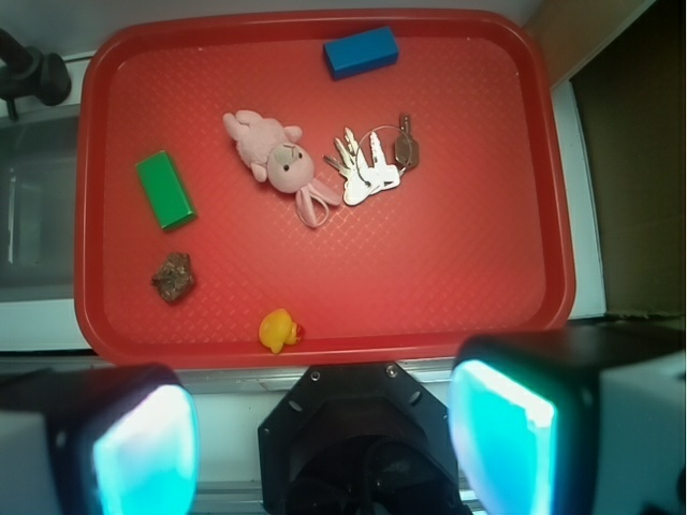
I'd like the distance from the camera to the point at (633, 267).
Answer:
Maybe 10.6 inches.
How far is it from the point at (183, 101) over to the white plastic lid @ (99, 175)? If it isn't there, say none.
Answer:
none
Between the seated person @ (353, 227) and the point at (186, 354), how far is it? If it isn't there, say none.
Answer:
none
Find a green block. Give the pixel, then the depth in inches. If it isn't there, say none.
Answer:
(165, 190), 11.3 inches
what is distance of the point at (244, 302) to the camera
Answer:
The point at (244, 302) sits about 11.3 inches away.
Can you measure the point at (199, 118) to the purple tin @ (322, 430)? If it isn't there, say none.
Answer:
none
